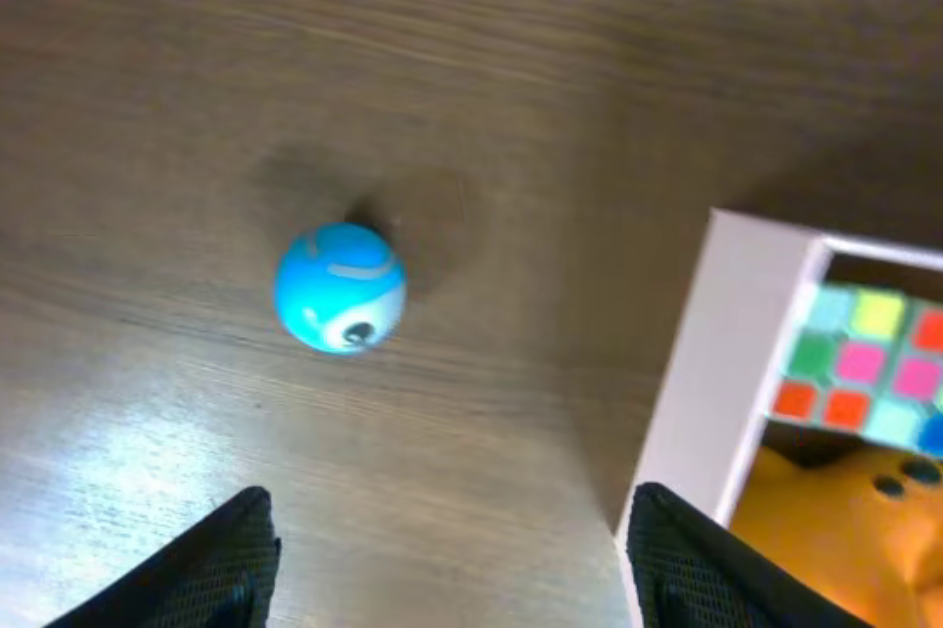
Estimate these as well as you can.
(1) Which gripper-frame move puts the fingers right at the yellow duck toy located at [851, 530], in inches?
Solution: right by 6.2 / down by 4.2 / forward by 3.7
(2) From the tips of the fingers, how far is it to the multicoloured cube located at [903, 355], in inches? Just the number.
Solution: 8.1
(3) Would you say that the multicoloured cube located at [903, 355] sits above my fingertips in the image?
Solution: yes
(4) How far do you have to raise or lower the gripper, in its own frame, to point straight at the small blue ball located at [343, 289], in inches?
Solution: down by 1.0
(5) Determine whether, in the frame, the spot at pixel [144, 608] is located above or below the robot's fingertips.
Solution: below
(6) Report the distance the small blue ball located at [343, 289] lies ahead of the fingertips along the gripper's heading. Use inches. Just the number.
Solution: 5.9
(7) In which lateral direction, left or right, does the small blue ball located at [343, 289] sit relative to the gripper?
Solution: left
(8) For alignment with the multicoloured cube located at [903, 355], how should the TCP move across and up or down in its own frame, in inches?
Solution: right by 6.6 / down by 1.4
